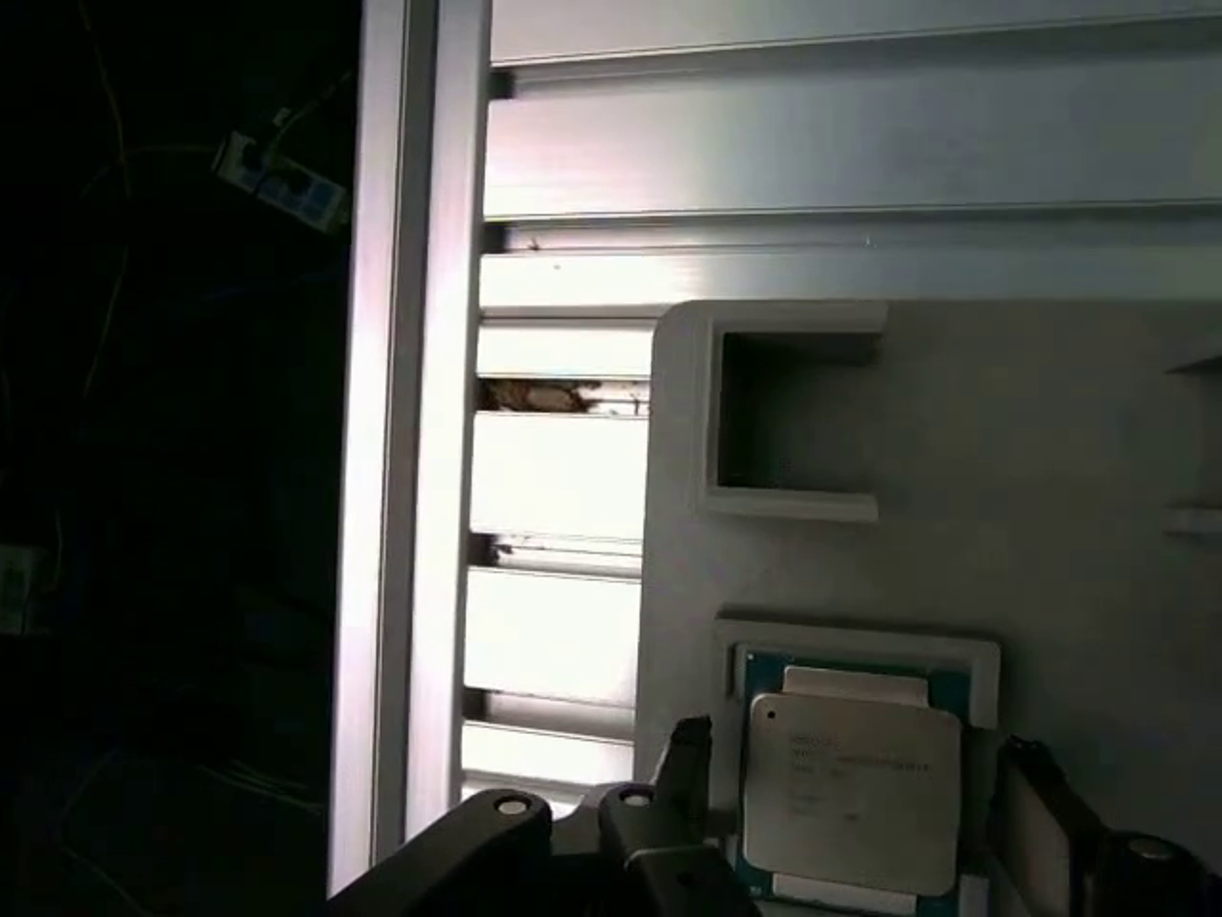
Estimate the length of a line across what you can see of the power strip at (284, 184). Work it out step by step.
True span: about 7.3 cm
Edge pixels: (273, 206), (296, 162)
Span in the image = sqrt((296 - 273)^2 + (206 - 162)^2) = 50 px
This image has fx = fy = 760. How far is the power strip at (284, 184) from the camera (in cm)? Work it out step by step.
Depth = focal length * true span / span in the image = 760 * 7.3 / 50 = 111.0 cm
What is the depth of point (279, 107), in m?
1.107
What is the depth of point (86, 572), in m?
1.197
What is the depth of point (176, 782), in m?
1.175
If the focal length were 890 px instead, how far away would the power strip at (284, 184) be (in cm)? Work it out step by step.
Depth = focal length * true span / span in the image = 890 * 7.3 / 50 = 129.9 cm
